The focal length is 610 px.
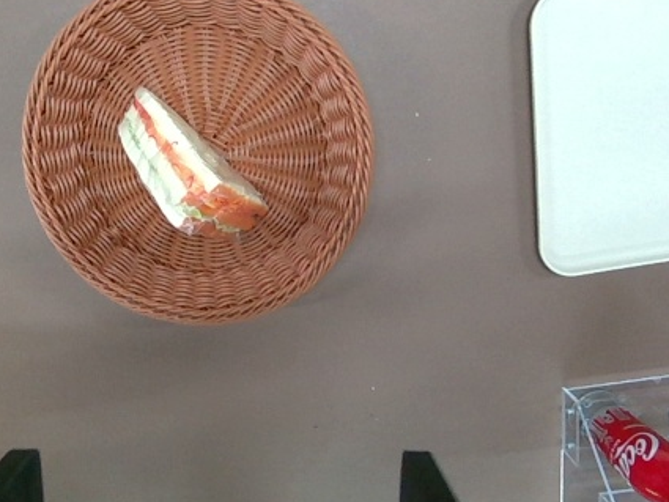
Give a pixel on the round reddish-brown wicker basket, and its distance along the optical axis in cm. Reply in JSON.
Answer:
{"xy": [284, 274], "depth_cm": 54.6}

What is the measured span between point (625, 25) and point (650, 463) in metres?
0.380

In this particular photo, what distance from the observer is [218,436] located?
62.8 centimetres

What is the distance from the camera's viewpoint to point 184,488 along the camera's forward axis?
64.0 cm

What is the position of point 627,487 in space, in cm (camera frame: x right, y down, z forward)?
(27.1, 22.1, 59.3)

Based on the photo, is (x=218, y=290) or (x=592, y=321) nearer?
(x=218, y=290)

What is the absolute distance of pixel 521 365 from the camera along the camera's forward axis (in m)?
0.642

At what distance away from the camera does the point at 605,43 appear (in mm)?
565

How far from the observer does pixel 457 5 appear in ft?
1.788

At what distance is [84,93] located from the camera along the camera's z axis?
0.509 metres

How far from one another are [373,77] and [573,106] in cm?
18.3

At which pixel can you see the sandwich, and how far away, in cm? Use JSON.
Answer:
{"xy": [186, 169], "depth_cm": 44.5}

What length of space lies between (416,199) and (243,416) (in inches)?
11.08

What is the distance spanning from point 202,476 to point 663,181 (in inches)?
21.38

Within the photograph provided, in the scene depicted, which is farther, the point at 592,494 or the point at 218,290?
the point at 592,494

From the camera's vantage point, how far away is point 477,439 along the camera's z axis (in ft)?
2.162

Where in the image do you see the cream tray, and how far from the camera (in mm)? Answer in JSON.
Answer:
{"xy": [661, 115], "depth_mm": 588}

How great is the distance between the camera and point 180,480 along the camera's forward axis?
2.088ft

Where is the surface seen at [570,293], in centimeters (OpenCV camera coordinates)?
(23.0, 4.2, 62.6)

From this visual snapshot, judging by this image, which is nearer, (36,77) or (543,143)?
(36,77)
